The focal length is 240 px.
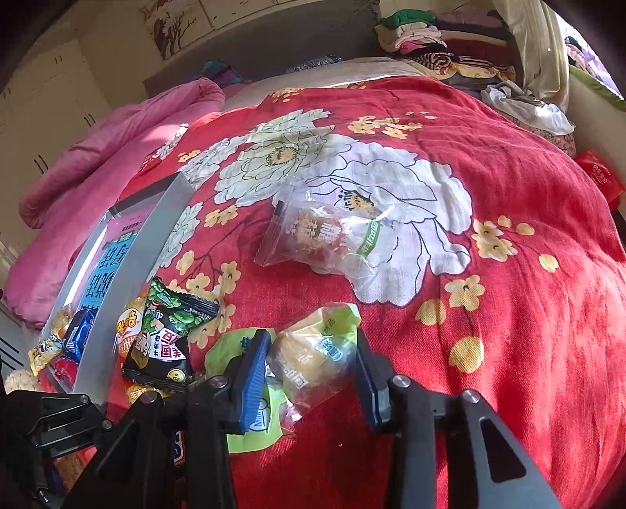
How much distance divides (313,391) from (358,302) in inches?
2.08

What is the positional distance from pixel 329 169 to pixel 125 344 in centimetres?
19.9

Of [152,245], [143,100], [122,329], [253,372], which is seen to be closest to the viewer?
[253,372]

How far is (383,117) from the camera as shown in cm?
26.1

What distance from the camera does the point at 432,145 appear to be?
17.4 centimetres

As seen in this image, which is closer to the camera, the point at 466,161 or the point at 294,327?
the point at 294,327

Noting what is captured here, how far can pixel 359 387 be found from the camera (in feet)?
0.28

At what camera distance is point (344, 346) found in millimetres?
97

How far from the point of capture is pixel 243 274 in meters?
0.15

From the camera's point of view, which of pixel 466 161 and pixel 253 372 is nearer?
pixel 253 372

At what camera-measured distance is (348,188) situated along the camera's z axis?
0.16 m

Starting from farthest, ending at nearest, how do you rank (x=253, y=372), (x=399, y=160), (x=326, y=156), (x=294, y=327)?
(x=326, y=156) > (x=399, y=160) > (x=294, y=327) > (x=253, y=372)

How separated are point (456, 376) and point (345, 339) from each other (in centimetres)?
5.2

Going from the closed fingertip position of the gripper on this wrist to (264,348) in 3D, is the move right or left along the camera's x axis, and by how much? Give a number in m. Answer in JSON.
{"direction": "left", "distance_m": 0.022}

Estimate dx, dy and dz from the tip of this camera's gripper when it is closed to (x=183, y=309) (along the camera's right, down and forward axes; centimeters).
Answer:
(-7.9, -1.5, 0.3)

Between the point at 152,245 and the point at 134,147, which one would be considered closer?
the point at 152,245

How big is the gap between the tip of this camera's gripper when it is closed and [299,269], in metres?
0.04

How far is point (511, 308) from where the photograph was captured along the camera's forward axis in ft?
0.29

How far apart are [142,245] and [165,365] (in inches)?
6.03

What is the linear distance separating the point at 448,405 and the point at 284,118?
0.44 metres

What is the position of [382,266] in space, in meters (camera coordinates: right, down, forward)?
(0.041, -0.004, 0.131)

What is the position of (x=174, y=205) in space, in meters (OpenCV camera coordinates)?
(-0.165, -0.083, 0.249)

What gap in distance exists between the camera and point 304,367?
97 mm

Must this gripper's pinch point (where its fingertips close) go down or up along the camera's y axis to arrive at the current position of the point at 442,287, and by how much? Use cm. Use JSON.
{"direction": "up", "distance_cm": 3.0}

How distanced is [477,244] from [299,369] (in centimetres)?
13.0

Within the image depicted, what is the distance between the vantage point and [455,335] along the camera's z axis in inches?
3.69

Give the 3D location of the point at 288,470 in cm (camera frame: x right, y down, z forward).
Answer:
(-0.9, 8.7, 8.0)
